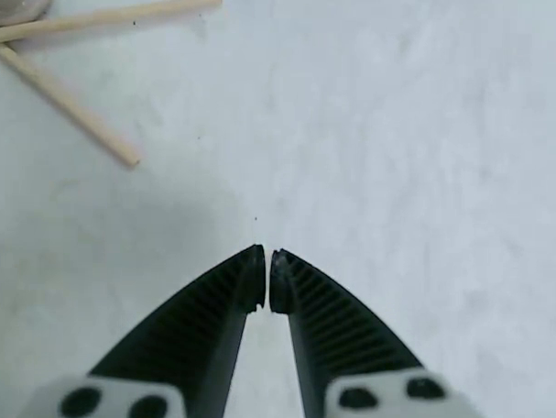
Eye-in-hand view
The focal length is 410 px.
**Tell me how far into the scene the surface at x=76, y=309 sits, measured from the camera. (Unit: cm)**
18.3

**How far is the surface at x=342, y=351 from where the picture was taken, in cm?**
9.1

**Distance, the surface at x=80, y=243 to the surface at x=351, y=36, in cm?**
15.2

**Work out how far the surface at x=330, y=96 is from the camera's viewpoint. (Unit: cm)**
18.6

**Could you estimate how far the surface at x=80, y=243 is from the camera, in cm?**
18.5

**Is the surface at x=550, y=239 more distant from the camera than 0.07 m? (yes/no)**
Yes.

